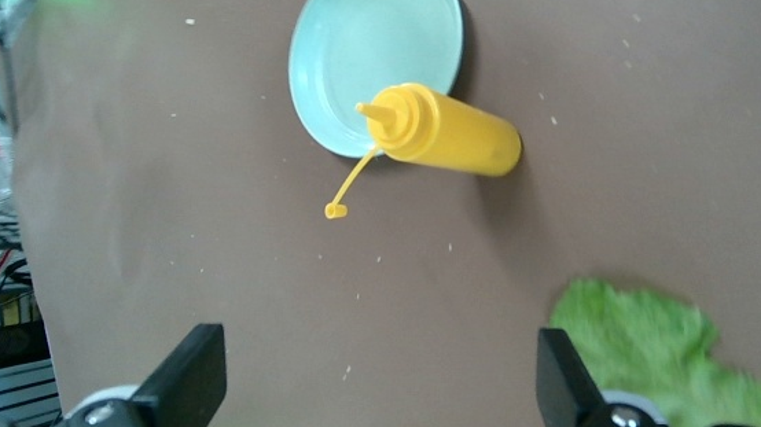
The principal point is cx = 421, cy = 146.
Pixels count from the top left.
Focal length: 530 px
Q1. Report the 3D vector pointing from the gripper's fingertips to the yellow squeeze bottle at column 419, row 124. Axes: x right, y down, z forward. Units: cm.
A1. (1.0, -7.2, 13.8)

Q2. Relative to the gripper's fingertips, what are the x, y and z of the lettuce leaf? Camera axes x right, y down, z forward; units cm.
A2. (15.7, 7.0, 18.7)

